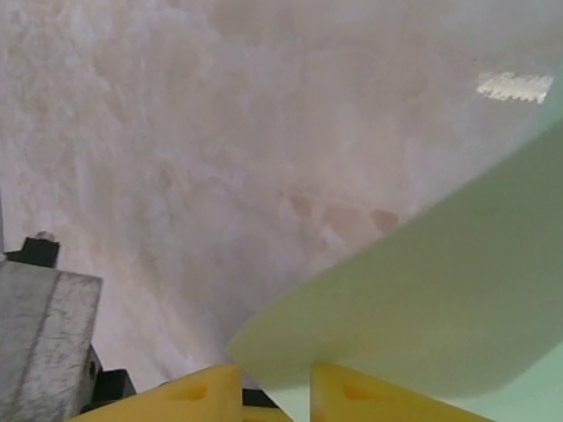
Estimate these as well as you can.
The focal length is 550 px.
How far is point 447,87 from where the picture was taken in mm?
130

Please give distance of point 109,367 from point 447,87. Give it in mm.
294

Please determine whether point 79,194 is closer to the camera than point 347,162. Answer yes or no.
No.

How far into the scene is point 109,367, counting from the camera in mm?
348

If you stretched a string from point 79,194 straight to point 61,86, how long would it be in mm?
72

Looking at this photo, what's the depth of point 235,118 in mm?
200

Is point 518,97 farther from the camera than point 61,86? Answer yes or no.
No.

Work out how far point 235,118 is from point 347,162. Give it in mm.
58

